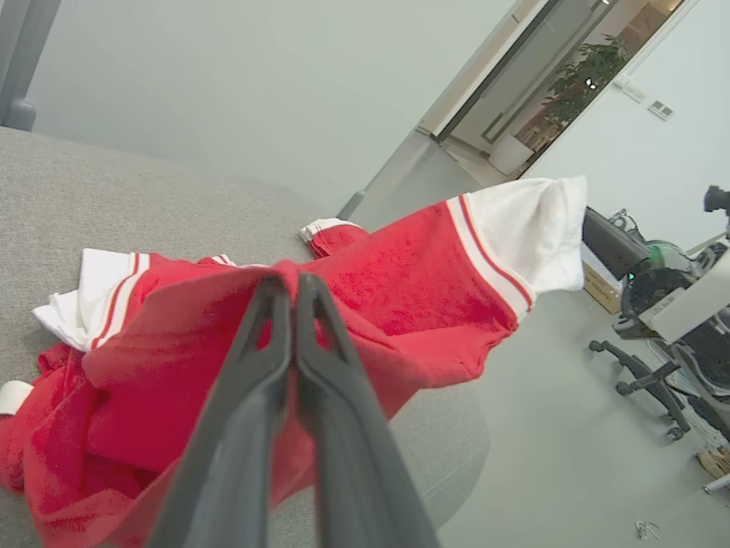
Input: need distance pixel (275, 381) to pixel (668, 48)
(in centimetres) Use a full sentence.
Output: The vector from pixel (275, 381) to pixel (668, 48) has a length of 425.7 cm.
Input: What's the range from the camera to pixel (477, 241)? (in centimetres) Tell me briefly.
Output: Pixel (477, 241) is at a depth of 34.9 cm.
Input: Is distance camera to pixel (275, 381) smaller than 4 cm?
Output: no
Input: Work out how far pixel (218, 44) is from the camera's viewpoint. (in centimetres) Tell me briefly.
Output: By my estimate, pixel (218, 44) is 84.1 cm from the camera.
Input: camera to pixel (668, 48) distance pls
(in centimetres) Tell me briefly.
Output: The distance between the lens and pixel (668, 48) is 350.9 cm.
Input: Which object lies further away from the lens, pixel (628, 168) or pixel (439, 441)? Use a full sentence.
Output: From the camera's viewpoint, the farther of pixel (628, 168) and pixel (439, 441) is pixel (628, 168).
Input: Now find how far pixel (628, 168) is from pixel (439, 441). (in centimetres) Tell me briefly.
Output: distance from pixel (439, 441) to pixel (628, 168) is roughly 368.7 cm
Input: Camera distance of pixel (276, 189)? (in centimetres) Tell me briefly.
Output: Looking through the camera, pixel (276, 189) is about 74.4 cm away.
